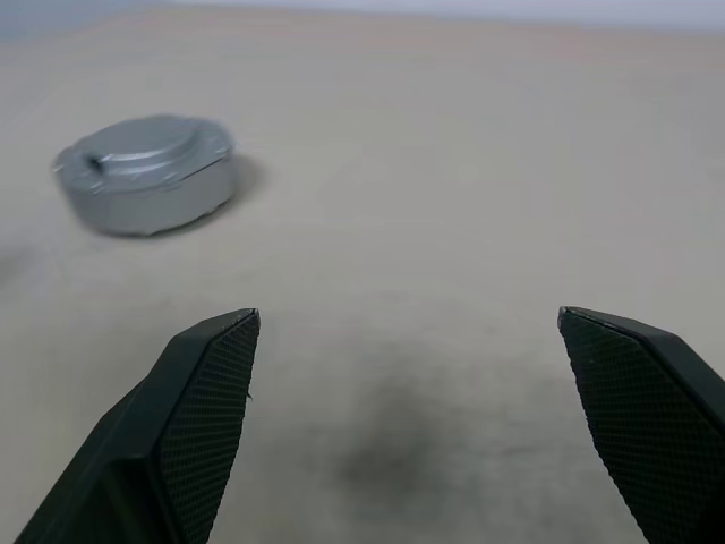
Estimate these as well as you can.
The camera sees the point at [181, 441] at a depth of 2.5 inches.
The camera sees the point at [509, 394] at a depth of 5.5 inches.
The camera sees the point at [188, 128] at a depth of 8.8 inches.
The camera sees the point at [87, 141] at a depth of 8.5 inches.
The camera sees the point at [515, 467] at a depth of 4.9 inches.
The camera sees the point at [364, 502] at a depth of 4.7 inches.
